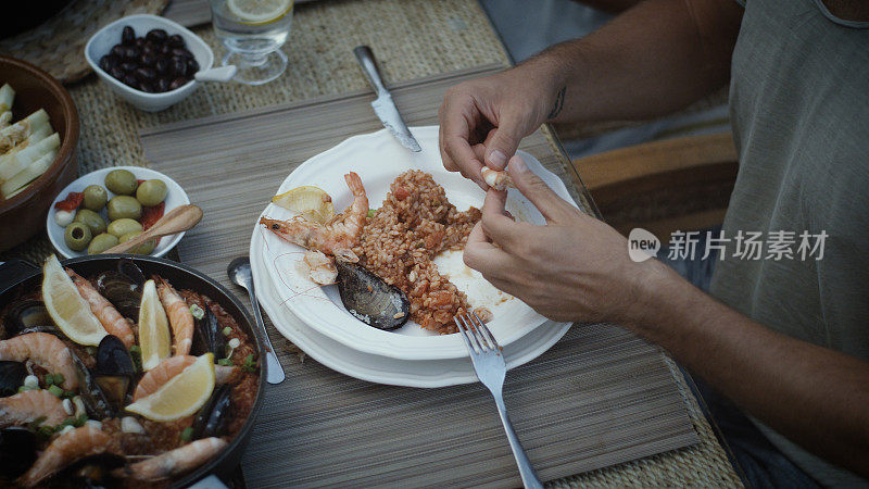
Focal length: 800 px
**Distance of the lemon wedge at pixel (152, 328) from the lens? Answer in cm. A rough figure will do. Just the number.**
59

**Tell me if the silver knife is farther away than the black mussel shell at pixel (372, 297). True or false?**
true

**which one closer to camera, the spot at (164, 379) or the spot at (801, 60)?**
spot at (164, 379)

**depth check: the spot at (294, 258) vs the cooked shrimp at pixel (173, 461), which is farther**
spot at (294, 258)

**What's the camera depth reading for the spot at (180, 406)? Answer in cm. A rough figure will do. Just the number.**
55

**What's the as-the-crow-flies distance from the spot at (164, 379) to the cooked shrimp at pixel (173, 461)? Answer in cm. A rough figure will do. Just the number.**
7

